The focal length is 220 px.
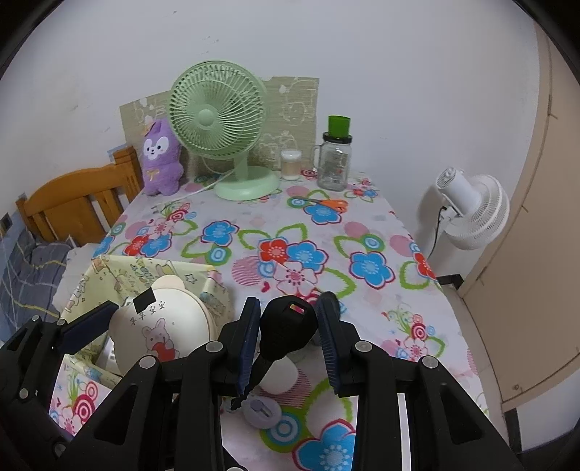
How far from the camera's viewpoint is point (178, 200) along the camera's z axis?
528 millimetres

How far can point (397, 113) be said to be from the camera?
0.535 meters

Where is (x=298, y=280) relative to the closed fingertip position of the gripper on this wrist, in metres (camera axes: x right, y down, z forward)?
(0.014, 0.013, 0.209)

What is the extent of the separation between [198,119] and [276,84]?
274 millimetres

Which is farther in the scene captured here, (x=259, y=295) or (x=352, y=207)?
(x=352, y=207)

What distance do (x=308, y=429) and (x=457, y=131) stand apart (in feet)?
3.028

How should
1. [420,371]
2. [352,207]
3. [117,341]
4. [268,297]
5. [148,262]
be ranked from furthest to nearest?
[352,207] → [268,297] → [148,262] → [117,341] → [420,371]

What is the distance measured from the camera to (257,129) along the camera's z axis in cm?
38.7

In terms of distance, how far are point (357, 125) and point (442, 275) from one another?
107.9cm

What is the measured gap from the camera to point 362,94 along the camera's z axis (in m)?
0.502

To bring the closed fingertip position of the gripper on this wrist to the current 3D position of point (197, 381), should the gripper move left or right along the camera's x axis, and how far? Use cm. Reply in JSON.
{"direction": "left", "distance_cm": 3.1}

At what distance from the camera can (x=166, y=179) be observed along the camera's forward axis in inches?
20.72

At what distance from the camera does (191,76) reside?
0.298m

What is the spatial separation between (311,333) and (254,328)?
0.116 ft

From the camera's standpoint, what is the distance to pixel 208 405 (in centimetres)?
5.1

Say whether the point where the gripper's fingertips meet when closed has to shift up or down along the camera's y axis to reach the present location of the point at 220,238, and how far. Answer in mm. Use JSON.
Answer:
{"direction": "up", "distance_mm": 55}

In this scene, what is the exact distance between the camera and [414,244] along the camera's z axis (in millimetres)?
411

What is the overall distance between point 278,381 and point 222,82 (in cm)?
45.8

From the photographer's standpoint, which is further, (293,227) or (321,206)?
(321,206)

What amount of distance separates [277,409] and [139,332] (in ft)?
0.557

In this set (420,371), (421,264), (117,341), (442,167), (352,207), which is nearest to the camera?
(420,371)

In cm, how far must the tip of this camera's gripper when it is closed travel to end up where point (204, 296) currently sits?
11.2

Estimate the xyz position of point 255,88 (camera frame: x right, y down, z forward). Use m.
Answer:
(-0.058, -0.285, 0.323)

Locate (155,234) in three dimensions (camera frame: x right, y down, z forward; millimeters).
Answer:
(-289, -28, 427)

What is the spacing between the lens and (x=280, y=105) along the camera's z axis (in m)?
0.527

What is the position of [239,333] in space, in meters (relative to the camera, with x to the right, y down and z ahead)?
(-0.021, 0.036, 0.089)

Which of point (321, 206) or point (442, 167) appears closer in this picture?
point (321, 206)
